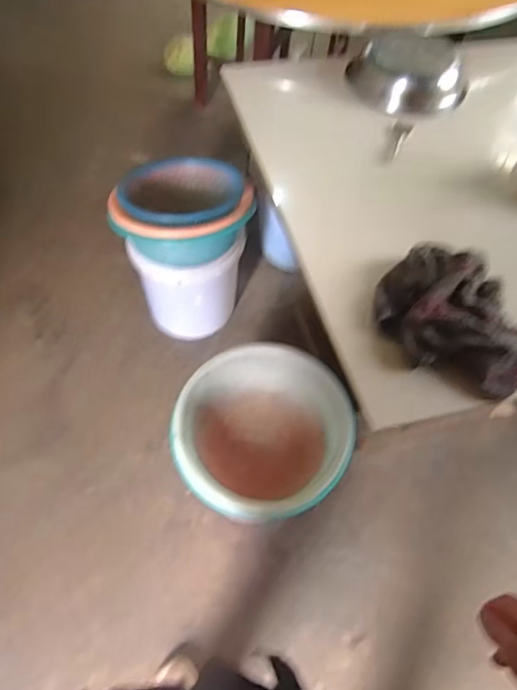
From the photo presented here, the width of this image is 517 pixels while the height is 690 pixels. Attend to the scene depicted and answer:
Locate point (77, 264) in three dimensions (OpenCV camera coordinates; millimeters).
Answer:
(-566, -251, 1550)

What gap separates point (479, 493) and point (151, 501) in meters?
0.798

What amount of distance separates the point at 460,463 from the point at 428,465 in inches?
3.35

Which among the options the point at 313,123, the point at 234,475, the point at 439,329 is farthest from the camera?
the point at 234,475

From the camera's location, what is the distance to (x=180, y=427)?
992 millimetres

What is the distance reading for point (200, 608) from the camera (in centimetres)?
113.7

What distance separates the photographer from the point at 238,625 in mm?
1133

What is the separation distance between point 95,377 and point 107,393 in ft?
0.203

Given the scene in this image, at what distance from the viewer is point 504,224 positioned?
0.935 metres

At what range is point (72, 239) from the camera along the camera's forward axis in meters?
1.606

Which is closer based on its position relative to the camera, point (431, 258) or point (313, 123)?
point (431, 258)

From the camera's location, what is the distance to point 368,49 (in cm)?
97.4

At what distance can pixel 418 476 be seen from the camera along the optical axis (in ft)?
4.304

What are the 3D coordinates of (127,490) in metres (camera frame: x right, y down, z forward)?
(-0.318, 0.345, 1.251)

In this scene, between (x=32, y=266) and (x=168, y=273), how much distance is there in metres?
0.611

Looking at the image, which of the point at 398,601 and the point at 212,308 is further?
the point at 212,308

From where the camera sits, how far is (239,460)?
1066 millimetres

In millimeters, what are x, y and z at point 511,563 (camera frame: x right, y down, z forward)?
(585, 502, 1264)

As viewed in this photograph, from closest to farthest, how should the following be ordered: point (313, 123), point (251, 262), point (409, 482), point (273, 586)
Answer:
1. point (313, 123)
2. point (273, 586)
3. point (409, 482)
4. point (251, 262)

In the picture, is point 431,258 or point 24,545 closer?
point 431,258

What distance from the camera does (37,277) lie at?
60.31 inches

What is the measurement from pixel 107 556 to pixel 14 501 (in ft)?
0.883

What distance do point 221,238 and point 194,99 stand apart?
1.113 meters
